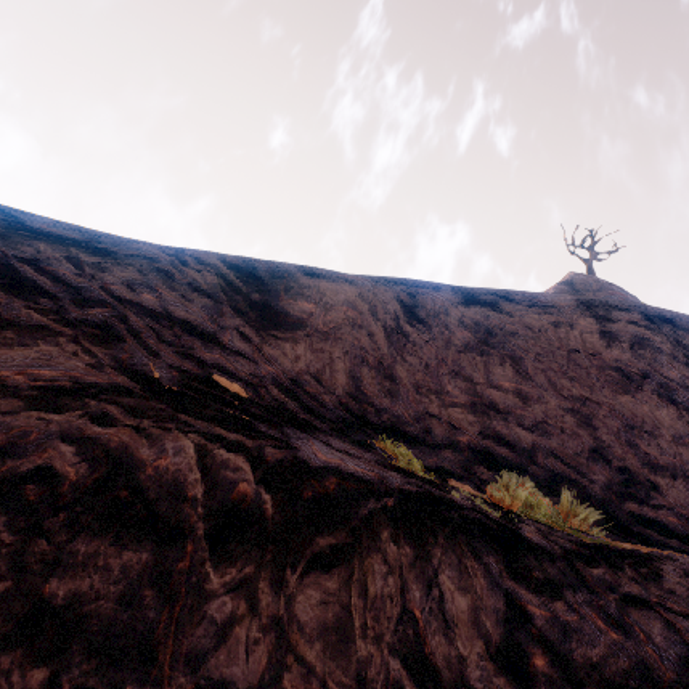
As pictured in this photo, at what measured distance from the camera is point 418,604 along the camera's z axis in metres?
3.27

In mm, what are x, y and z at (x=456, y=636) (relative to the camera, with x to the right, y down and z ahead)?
(685, 1731, 3242)

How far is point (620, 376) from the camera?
31.2ft

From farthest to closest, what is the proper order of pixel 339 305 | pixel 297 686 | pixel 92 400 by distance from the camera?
pixel 339 305
pixel 92 400
pixel 297 686

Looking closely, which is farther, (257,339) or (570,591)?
(257,339)

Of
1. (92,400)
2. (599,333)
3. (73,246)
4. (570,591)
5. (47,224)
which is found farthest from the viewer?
(599,333)

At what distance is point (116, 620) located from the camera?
249 cm

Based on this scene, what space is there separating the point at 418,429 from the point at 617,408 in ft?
13.7

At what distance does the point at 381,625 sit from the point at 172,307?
13.3ft

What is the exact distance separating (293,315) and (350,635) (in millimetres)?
5036

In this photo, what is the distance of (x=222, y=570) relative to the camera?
9.41 ft

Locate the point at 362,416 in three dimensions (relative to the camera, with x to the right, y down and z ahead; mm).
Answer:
(240, 879, 6583)

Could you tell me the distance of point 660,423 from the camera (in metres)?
8.80

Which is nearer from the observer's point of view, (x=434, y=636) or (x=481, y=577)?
(x=434, y=636)

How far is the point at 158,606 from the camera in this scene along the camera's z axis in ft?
8.59

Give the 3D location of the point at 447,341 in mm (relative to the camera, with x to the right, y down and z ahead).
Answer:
(1850, -86, 9103)

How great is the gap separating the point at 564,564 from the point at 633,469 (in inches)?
176

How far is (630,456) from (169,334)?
278 inches

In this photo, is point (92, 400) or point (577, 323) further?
point (577, 323)

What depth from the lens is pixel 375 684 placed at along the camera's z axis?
2834 mm

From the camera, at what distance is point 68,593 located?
248cm

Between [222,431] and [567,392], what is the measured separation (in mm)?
7218

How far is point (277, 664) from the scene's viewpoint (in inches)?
106
